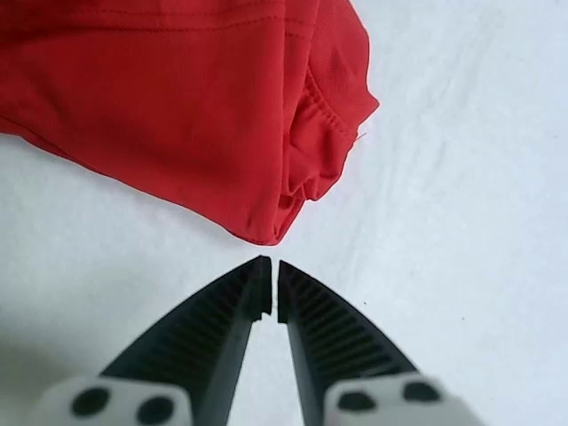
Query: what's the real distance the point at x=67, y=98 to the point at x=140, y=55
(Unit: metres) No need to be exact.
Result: 0.03 meters
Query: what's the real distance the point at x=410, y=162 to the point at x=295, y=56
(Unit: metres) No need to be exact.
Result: 0.08 meters
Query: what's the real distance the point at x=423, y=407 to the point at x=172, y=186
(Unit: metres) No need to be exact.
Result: 0.13 meters
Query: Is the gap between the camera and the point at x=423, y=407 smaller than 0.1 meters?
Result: yes
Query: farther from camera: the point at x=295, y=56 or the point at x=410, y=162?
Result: the point at x=410, y=162
